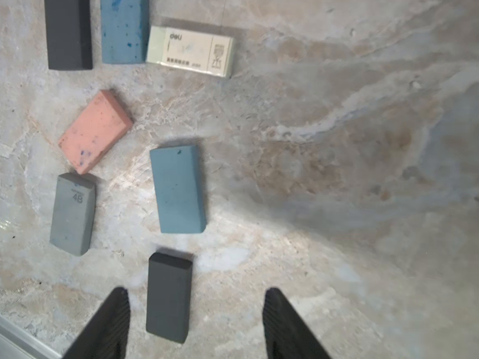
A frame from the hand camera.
If the arms must not cross, with one working from the image's left and the other from its right, which object goes to the right arm, the pink eraser at (96, 131) or the black eraser at (169, 296)?
The black eraser.

If the robot exchanged the positions of the black eraser at (169, 296) and the pink eraser at (96, 131), would the black eraser at (169, 296) appear on the left or right of the pink eraser at (96, 131)?
Left.

